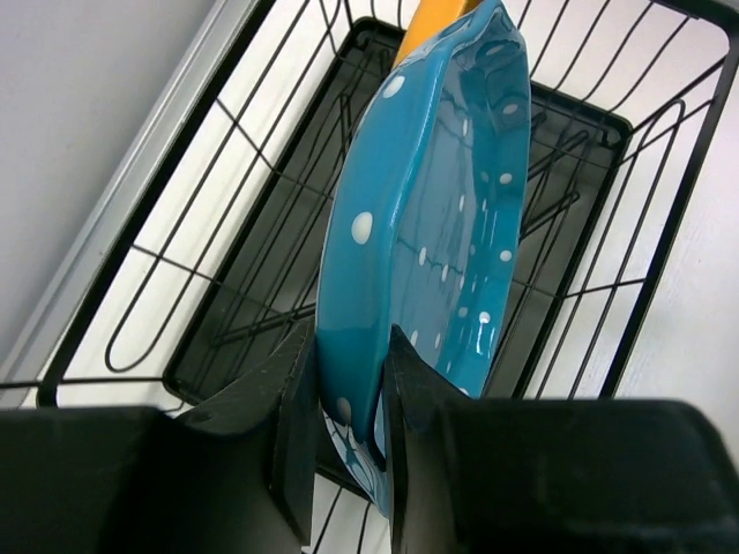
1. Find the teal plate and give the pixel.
(439, 208)
